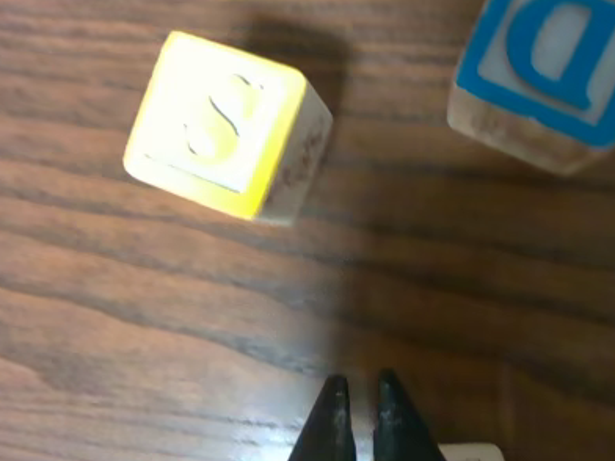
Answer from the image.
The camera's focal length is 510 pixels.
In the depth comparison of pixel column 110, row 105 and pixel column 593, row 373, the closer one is pixel column 593, row 373.
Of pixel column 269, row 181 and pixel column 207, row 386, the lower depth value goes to pixel column 269, row 181.
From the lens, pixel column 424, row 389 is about 4.6in away.
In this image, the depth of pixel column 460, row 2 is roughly 4.7in.
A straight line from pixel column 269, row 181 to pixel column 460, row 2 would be 2.6in long.
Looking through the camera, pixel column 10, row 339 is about 5.6in away.
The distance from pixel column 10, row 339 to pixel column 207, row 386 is 2.3in.
